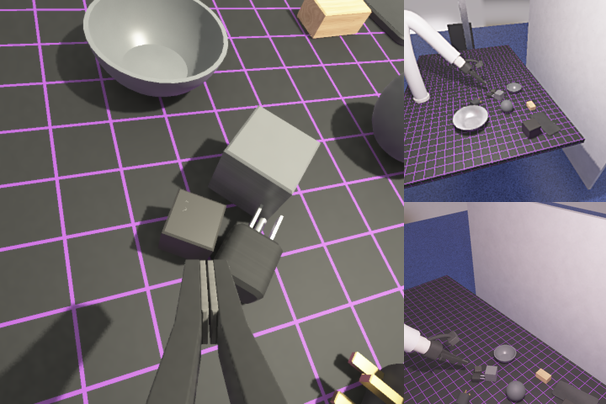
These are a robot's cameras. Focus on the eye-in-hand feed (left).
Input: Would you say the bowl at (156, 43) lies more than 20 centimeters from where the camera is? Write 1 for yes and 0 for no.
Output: 1
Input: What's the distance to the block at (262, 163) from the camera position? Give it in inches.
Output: 6.7 inches
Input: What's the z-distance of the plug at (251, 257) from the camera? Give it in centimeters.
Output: 16.4 centimeters
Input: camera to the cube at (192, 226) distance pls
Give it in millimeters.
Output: 163 millimeters
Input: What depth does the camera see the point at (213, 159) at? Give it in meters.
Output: 0.216 meters
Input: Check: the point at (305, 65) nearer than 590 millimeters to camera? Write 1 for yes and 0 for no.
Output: 1
